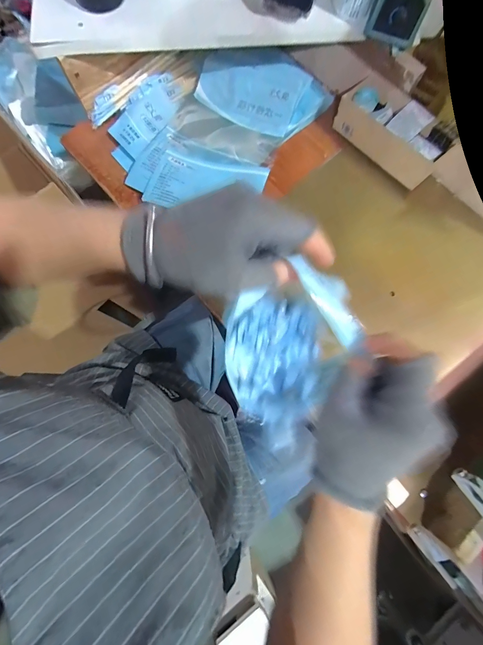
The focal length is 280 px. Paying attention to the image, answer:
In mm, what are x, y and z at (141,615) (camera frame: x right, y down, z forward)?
(-59, 174, 168)

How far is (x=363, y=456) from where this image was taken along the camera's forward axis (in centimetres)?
18.7

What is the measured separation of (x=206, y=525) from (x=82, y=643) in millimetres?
102

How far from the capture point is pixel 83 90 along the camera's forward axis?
517mm

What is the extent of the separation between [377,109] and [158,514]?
691 mm

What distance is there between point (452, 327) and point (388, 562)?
32.95 inches

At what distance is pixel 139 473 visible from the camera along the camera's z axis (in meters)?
0.22

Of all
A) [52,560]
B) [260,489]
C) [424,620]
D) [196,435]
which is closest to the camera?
[52,560]

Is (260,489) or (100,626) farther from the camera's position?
(260,489)

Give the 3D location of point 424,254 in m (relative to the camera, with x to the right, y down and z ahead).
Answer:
(0.372, -0.138, 0.576)

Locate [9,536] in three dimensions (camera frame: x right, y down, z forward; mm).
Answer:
(-117, 108, 142)

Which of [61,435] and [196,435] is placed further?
[196,435]

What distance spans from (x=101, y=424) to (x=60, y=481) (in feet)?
0.17

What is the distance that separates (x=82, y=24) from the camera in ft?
1.49

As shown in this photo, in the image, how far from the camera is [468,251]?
54.0cm

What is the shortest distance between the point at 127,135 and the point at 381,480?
25.37 inches

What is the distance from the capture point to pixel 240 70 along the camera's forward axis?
539mm

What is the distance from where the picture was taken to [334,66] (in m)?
0.59

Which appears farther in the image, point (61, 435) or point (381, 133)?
point (381, 133)

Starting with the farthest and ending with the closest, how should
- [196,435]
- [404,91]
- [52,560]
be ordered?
1. [404,91]
2. [196,435]
3. [52,560]

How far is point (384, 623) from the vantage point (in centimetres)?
80.4

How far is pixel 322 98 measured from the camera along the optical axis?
1.770ft

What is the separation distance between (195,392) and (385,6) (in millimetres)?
653
